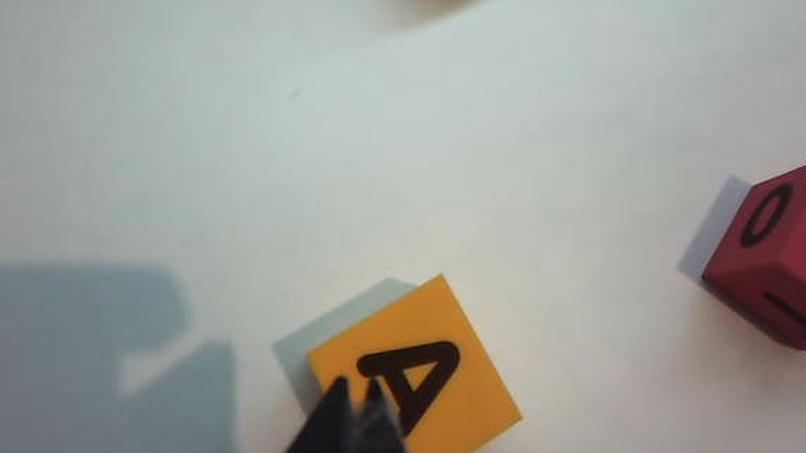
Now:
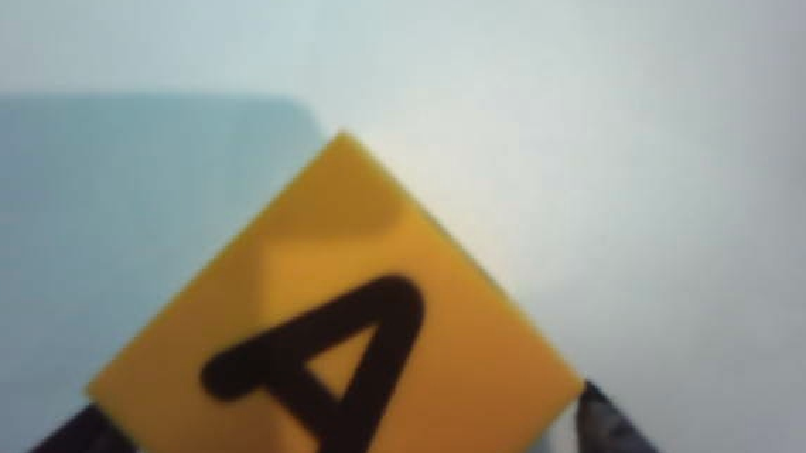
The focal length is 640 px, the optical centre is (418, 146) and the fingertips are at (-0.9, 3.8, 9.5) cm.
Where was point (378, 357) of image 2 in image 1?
[435, 377]
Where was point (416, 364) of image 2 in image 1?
[451, 384]
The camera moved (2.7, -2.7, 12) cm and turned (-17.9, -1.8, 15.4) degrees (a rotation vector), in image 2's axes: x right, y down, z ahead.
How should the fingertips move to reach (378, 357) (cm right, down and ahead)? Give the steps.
Same point in image 1: (435, 377)
Lens distortion: small
With the camera's turn undone = (435, 377) rotated by (17.9, 1.8, -15.4) degrees = (485, 156)
Disparity in y = 156 - 357 = -201 px
Pixels from centre = 156 - 146 = 10 px
Depth = (focal length * move down - pixels from centre * move ahead) / disparity = (640 * (-2.7) - 10 * 12) / (-201) = (-1728 - 120) / (-201) = -1848 / (-201) = 9.2 cm
Right of the camera = (x - centre x) * depth / focal length = (378 - 418) * 9.2 / 640 = -0.6 cm
Down from the camera = (y - centre y) * depth / focal length = (357 - 146) * 9.2 / 640 = 3.0 cm
Offset = (right, down, depth) - fingertips = (-0.6, 3.0, 9.2) - (-0.9, 3.8, 9.5) = (0.3, -0.8, -0.3) cm
Between the fingers? yes
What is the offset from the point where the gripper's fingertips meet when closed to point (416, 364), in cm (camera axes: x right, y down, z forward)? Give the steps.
Same point in image 1: (451, 384)
Lens distortion: small
With the camera's turn undone = (451, 384) rotated by (17.9, 1.8, -15.4) degrees = (501, 158)
Disparity in y = 158 - 364 = -206 px
Pixels from centre = 158 - 146 = 12 px
Depth = (focal length * move down - pixels from centre * move ahead) / disparity = (640 * (-2.7) - 12 * 12) / (-206) = (-1728 - 144) / (-206) = -1872 / (-206) = 9.1 cm
Right of the camera = (x - centre x) * depth / focal length = (416 - 418) * 9.1 / 640 = 0.0 cm
Down from the camera = (y - centre y) * depth / focal length = (364 - 146) * 9.1 / 640 = 3.1 cm
Offset = (right, down, depth) - fingertips = (0.0, 3.1, 9.1) - (-0.9, 3.8, 9.5) = (0.9, -0.7, -0.4) cm
Between the fingers? yes
